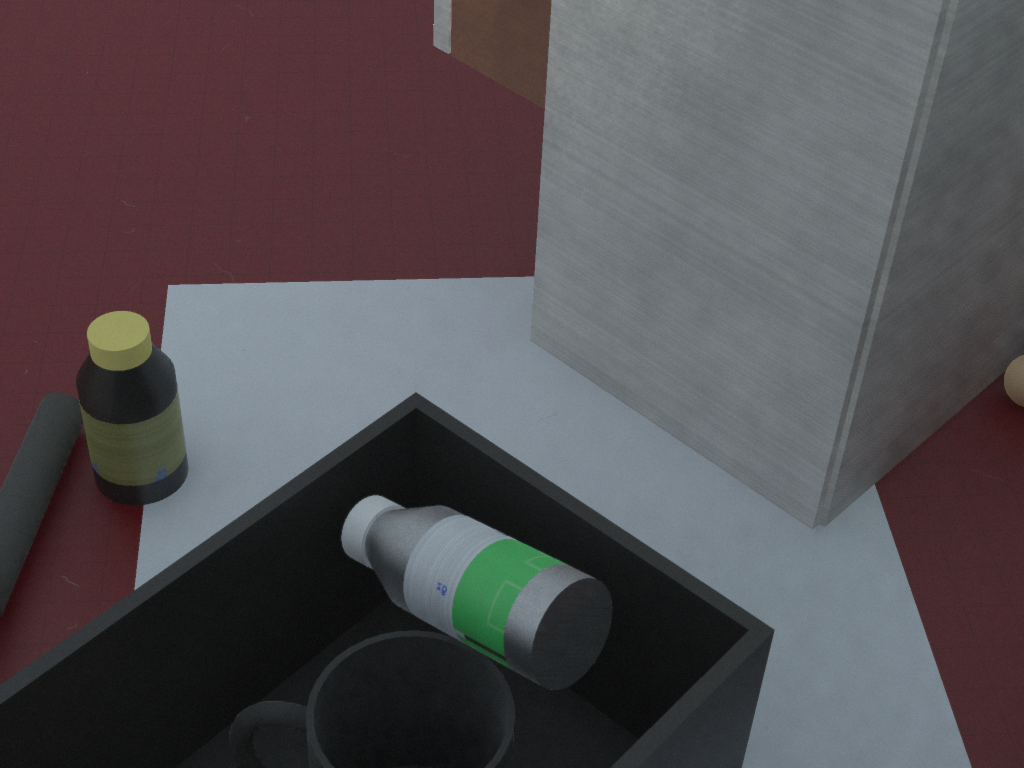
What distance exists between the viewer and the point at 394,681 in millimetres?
681

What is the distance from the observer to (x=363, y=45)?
1.186m

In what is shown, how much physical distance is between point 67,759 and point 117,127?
1.822ft

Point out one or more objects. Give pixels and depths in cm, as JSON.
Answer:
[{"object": "bottle", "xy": [131, 412], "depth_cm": 79.8}]

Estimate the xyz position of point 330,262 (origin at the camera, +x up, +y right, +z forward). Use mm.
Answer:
(75, -112, 999)

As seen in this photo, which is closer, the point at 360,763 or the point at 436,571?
the point at 436,571

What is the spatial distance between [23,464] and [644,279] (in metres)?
0.335

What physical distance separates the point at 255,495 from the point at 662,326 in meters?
0.233

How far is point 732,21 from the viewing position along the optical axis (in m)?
0.721

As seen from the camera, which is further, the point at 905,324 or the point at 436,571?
the point at 905,324

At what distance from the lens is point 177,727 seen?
709mm

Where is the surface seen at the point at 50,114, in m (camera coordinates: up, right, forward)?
(0.185, -0.316, 1.105)

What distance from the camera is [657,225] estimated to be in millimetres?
822

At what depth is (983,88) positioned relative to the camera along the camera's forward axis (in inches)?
27.73

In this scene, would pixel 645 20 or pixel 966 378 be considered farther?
pixel 966 378

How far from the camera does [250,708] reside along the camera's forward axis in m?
0.654

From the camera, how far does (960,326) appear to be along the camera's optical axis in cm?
84.6

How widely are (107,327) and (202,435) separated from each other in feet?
0.356
